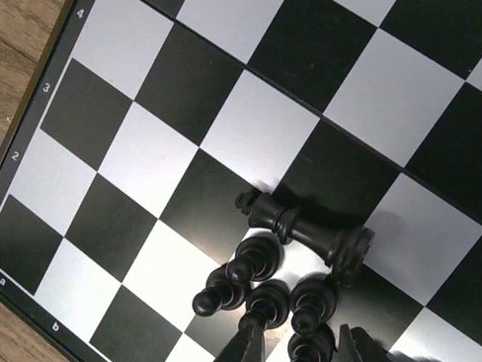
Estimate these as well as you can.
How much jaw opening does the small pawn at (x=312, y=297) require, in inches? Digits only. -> 0.6
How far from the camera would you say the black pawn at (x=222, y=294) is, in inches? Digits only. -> 5.1
